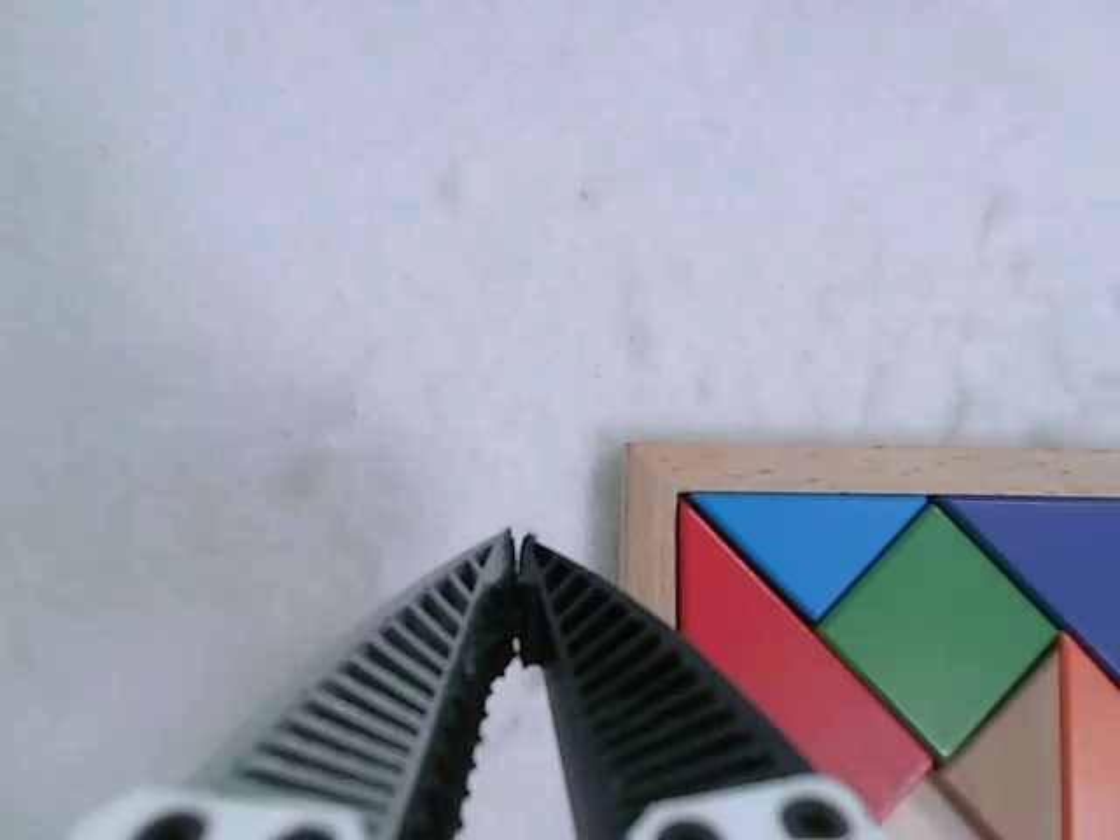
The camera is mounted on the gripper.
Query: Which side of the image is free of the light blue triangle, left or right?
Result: left
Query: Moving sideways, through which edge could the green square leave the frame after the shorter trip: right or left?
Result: right
